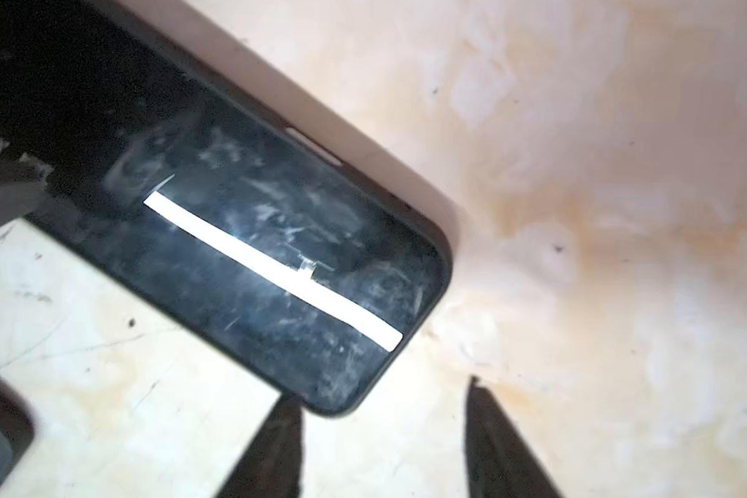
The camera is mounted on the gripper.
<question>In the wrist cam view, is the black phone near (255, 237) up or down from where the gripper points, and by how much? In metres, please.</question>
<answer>up by 0.02 m</answer>
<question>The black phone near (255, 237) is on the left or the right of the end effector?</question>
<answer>left</answer>
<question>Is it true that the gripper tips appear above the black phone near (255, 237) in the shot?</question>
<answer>no</answer>
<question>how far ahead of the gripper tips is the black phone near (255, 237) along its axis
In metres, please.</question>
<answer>0.05 m</answer>
